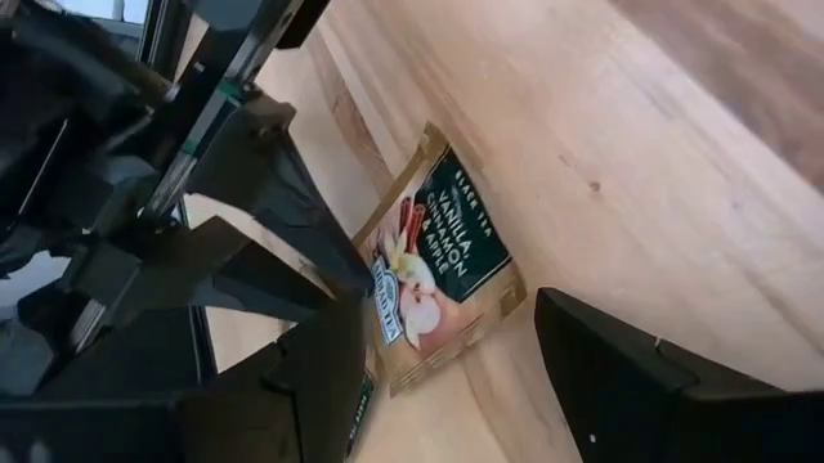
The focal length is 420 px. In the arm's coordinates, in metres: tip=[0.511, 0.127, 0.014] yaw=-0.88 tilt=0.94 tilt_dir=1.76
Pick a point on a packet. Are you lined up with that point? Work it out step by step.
Packet: pixel (443, 251)
Where the gripper would land if it went straight down: (487, 298)
Error right in the picture ~ -0.016 m
Error up in the picture ~ 0.012 m
Picture right, in the arm's axes = (cos(yaw), sin(yaw)) = (cos(-0.88), sin(-0.88)) = (0.637, -0.771)
Picture up, in the arm's axes = (-sin(yaw), cos(yaw)) = (0.771, 0.637)
Move = error right * picture right + error up * picture up = -0.016 * (0.637, -0.771) + 0.012 * (0.771, 0.637) = (-0.001, 0.020) m
New position = tip + move = (0.511, 0.127) + (-0.001, 0.020) = (0.510, 0.147) m
Length of the move = sqrt((-0.001)**2 + 0.020**2) = 0.02002 m
Lined up (within 0.02 m)? 0.02002 >= 0.02, so no
